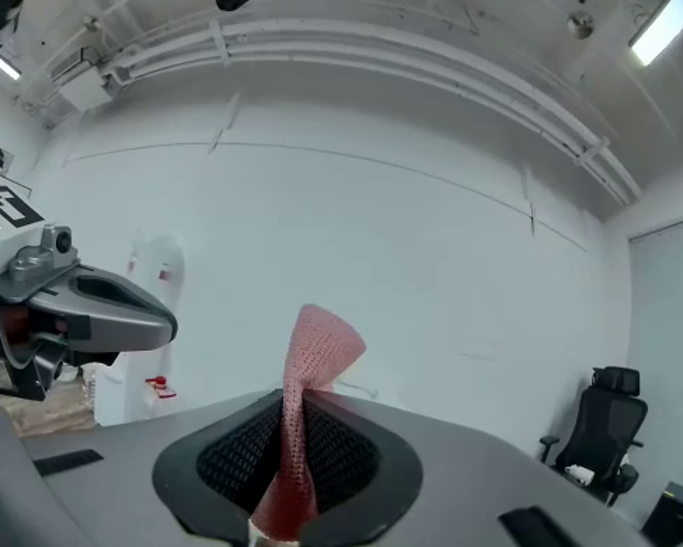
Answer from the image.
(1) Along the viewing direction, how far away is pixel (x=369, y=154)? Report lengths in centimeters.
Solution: 139.9 centimeters.
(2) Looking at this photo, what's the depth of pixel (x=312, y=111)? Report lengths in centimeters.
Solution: 143.6 centimeters.
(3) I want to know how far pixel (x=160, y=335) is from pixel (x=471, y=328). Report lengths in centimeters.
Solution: 152.4 centimeters.
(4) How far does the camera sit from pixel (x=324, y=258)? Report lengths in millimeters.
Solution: 1243 millimeters.
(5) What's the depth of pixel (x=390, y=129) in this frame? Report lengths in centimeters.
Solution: 146.5 centimeters.
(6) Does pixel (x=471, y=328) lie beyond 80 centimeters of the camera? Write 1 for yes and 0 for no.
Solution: 1
